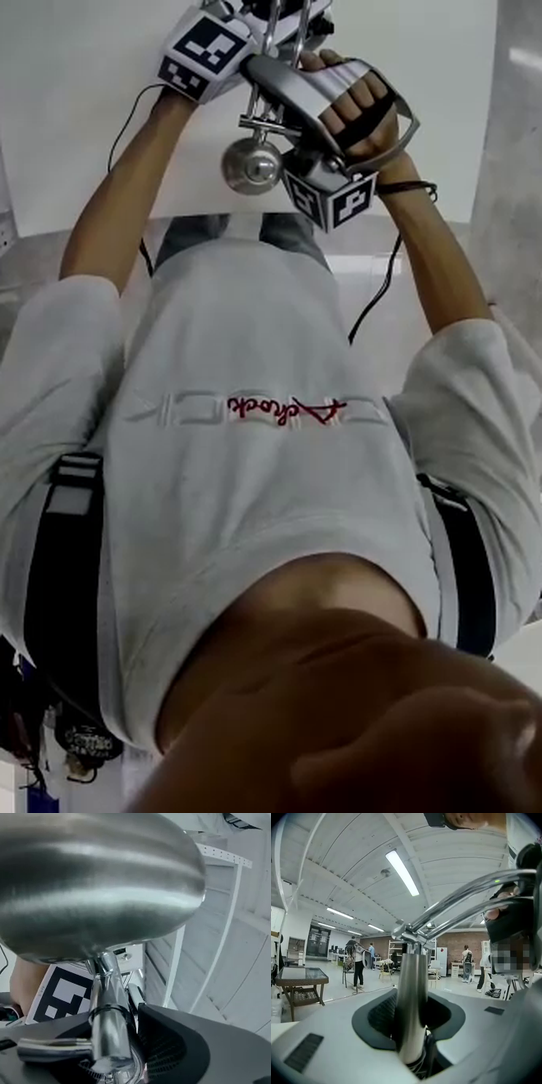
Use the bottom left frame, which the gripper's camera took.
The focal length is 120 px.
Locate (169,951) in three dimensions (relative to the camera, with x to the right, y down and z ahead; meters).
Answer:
(0.229, 0.020, 0.816)

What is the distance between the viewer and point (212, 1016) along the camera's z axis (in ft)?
7.012

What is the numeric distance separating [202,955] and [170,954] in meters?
0.434

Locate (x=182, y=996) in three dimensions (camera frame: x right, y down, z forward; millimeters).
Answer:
(605, 617, 1484)

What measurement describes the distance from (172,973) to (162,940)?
24.8cm

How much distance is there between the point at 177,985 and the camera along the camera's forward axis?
1.568 metres

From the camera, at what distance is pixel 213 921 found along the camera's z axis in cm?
83.7

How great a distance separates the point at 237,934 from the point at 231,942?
0.568 ft

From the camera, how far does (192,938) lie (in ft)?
3.695

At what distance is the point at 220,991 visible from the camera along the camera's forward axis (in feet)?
6.606

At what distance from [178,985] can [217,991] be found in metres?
1.190

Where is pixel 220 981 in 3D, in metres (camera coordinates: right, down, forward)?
(1.556, 0.619, 1.994)

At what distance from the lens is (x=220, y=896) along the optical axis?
72.1cm

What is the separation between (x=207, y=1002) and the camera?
227.1cm

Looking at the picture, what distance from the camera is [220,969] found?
196.6 centimetres

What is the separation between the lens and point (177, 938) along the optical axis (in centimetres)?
66.6

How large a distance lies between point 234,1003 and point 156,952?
1.882 metres
